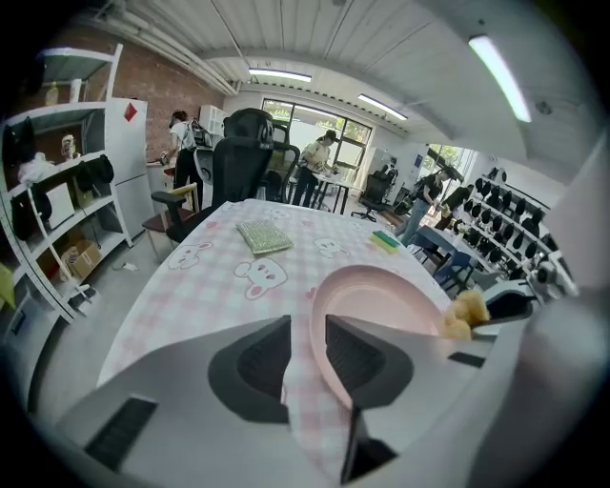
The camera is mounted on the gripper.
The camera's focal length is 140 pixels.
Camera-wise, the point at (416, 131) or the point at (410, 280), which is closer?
point at (410, 280)
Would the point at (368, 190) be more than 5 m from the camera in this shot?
No
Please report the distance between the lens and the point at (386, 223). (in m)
3.32
